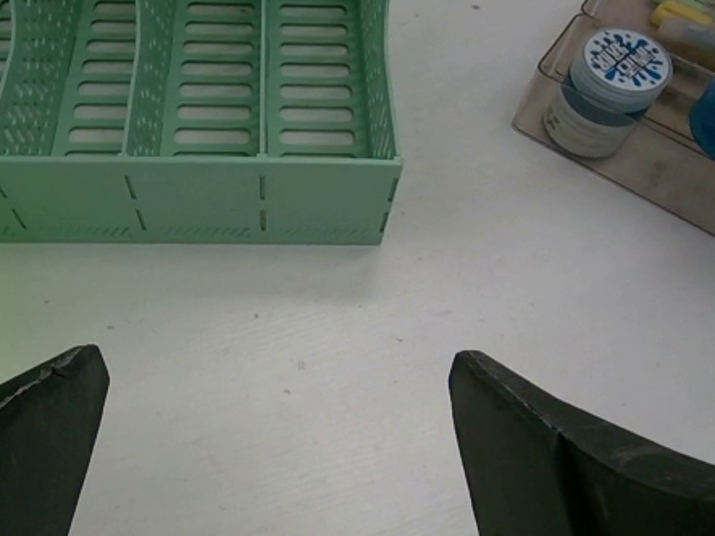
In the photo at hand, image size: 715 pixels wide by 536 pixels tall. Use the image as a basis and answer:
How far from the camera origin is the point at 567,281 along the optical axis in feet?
1.488

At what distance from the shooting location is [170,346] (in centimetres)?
39.4

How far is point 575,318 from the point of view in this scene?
43.9cm

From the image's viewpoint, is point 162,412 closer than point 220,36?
Yes

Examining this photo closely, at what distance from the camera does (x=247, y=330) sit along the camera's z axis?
0.406 metres

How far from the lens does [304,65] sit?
523mm

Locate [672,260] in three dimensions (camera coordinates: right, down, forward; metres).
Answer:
(0.223, -0.005, 0.472)

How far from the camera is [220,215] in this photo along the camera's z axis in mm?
402

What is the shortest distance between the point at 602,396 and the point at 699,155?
0.759 feet

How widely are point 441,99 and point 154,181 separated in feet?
0.849

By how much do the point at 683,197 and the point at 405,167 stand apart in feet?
0.689

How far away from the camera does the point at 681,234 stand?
48.5cm

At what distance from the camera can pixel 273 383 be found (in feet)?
1.284

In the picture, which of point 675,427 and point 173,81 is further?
point 173,81

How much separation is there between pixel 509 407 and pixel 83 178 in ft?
1.058

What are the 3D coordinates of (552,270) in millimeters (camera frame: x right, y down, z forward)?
(135, 2, 457)

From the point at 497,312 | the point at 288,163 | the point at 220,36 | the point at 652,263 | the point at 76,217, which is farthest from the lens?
the point at 220,36

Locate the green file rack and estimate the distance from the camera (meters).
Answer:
(141,199), 0.382 meters
